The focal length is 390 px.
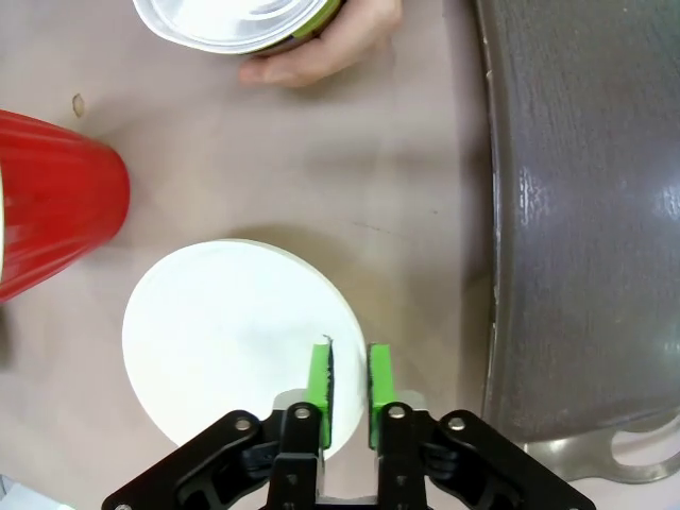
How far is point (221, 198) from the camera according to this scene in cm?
18.9

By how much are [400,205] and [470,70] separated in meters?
0.08

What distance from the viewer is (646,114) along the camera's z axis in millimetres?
156

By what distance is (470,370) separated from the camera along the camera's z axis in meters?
0.20

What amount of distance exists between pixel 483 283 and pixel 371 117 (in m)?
0.10

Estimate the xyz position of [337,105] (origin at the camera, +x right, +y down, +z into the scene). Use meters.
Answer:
(-0.004, -0.076, 0.175)

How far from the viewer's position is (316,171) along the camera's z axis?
0.18 m

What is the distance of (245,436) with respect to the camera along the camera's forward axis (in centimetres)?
9.0

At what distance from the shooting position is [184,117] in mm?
182

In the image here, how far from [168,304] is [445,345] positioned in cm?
14.4

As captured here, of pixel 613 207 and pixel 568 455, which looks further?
pixel 568 455

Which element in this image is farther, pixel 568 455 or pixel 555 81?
pixel 568 455

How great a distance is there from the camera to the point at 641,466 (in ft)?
0.57

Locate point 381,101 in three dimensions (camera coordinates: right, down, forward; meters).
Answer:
(0.018, -0.077, 0.173)

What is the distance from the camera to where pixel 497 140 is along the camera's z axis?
0.17 metres

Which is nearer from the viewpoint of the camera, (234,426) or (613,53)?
(234,426)

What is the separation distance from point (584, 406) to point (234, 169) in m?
0.24
